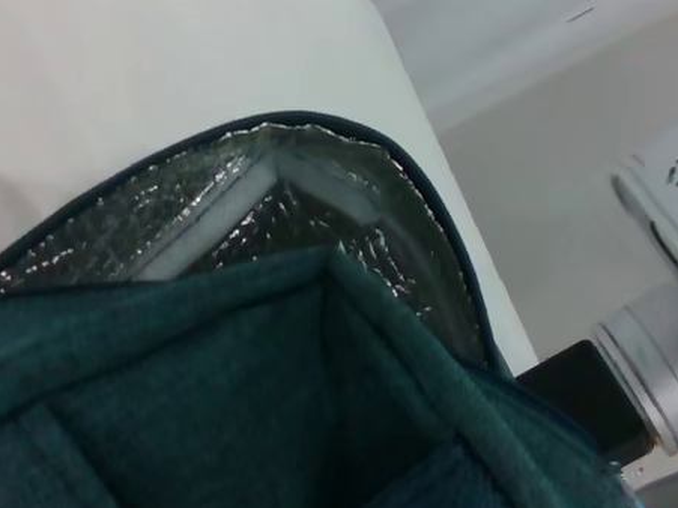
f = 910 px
- For this image, determine the depth of the point at 155,74.
A: 0.5 metres
B: 0.3 metres
- A: 0.5 metres
- Using depth, how far is the point at 663,80 from the point at 492,102?
A: 0.3 metres
B: 1.0 metres
C: 1.9 metres
D: 0.5 metres
- A: 0.3 metres
- Depth to the point at 663,80, please.
A: 1.5 metres
B: 0.7 metres
C: 3.2 metres
- A: 1.5 metres
- Which is closer to the camera if you compare the point at 259,5 and the point at 540,62?
A: the point at 540,62
B: the point at 259,5
- B: the point at 259,5
- In terms of depth, which comes first from the camera: the point at 5,127 or the point at 436,117?
A: the point at 5,127
B: the point at 436,117
- A: the point at 5,127
- How much distance separates the camera from the point at 492,102?
A: 0.8 metres
B: 1.6 metres
C: 0.4 metres
- B: 1.6 metres
